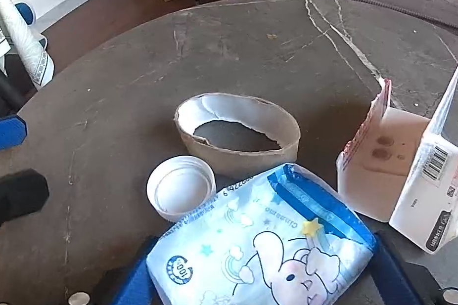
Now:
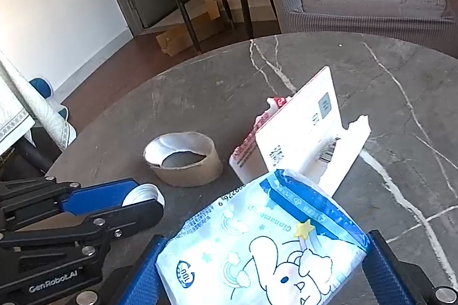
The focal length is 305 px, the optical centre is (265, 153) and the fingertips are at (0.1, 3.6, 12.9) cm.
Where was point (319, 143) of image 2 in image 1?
[426, 153]
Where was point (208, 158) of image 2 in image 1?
[292, 147]
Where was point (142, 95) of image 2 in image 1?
[159, 30]
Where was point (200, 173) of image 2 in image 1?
[266, 163]
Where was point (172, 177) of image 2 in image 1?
[221, 162]
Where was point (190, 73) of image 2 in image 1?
[228, 16]
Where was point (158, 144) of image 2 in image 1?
[196, 105]
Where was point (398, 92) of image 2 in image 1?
out of view
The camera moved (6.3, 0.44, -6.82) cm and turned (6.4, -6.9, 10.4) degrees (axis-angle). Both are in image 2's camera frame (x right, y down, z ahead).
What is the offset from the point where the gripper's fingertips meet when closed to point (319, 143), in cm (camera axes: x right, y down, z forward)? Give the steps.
In image 1: (426, 153)
Lens distortion: too large to triangulate
Depth by eye ≈ 19.5 cm
Right of the camera = (x − centre x) × depth / focal length = (319 − 265) × 19.5 / 305 = 3.5 cm
Down from the camera = (y − centre y) × depth / focal length = (143 − 153) × 19.5 / 305 = -0.6 cm
From the fingertips = (right, down, depth) − fingertips = (3.5, -0.6, 19.5) − (0.1, 3.6, 12.9) = (3.4, -4.2, 6.6) cm
Would closing now pinch that exact spot? no
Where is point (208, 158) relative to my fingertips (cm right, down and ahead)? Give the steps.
In image 1: (292, 147)
Lens distortion: small
With the camera's turn undone = (292, 147) rotated by (-6.4, 6.9, -10.4) degrees = (331, 173)
Disparity in x = 331 − 208 = 123 px
Pixels from centre = 331 − 265 = 66 px
Depth = (focal length × move right − pixels from centre × move ahead) / disparity = (305 × 6.3 − 66 × (-6.82)) / 123 = (1921.5 − (-450.12)) / 123 = 2371.62 / 123 = 19.3 cm
Right of the camera = (x − centre x) × depth / focal length = (208 − 265) × 19.3 / 305 = -3.6 cm
Down from the camera = (y − centre y) × depth / focal length = (158 − 153) × 19.3 / 305 = 0.3 cm
From the fingertips = (right, down, depth) − fingertips = (-3.6, 0.3, 19.3) − (0.1, 3.6, 12.9) = (-3.7, -3.3, 6.4) cm
Would closing now pinch that exact spot? no
